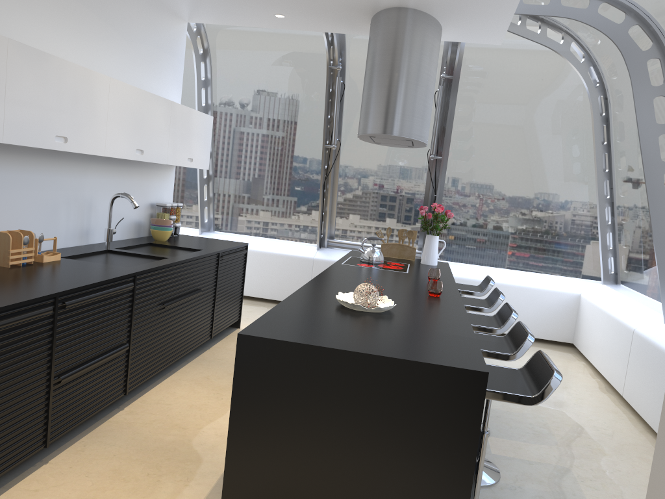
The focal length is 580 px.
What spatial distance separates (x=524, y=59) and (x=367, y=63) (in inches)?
86.9

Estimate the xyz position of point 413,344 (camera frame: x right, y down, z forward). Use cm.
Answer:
(35, 41, 250)

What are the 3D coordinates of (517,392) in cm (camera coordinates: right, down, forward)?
(76, 59, 237)

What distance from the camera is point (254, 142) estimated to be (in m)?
7.05

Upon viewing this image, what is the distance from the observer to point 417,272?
4.88m

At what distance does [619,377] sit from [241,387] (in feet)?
12.4

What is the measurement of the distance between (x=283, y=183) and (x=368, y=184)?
107 centimetres

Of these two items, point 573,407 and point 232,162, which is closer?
point 573,407

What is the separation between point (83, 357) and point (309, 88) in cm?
454

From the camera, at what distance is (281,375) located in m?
2.34

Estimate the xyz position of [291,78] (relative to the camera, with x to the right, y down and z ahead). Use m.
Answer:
(-0.47, -1.99, 6.69)

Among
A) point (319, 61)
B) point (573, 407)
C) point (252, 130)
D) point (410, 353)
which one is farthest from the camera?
point (252, 130)

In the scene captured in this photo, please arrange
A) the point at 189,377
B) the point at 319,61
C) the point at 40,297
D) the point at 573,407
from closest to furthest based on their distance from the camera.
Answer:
the point at 40,297 < the point at 189,377 < the point at 573,407 < the point at 319,61

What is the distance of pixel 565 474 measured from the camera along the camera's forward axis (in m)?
3.33

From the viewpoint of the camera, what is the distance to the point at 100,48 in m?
4.18

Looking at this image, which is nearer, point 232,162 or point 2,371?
point 2,371

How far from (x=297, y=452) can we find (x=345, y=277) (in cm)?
192

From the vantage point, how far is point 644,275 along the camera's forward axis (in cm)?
587

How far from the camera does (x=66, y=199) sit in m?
4.02

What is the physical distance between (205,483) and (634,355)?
3.53m

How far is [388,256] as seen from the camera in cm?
582

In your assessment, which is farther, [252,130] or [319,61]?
[252,130]

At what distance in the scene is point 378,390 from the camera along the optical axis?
7.48ft
